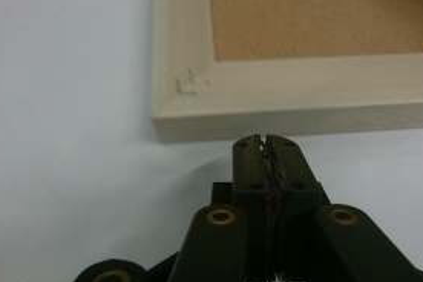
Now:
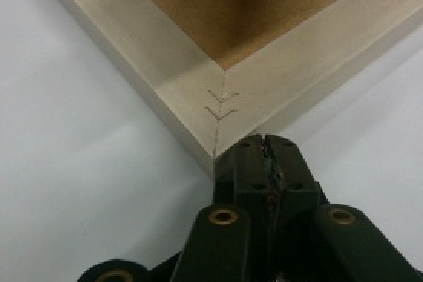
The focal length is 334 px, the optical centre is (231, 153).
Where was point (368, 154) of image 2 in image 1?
out of view
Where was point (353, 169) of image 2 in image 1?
out of view
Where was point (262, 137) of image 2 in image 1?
on the gripper
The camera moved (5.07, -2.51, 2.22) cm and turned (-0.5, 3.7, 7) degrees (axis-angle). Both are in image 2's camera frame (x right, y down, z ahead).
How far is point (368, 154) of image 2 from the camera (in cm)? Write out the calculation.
Match in image 1: out of view, so can't triangulate
Depth ≈ 12.1 cm
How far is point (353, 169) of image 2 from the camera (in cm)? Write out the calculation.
Match in image 1: out of view, so can't triangulate
Depth ≈ 11.9 cm
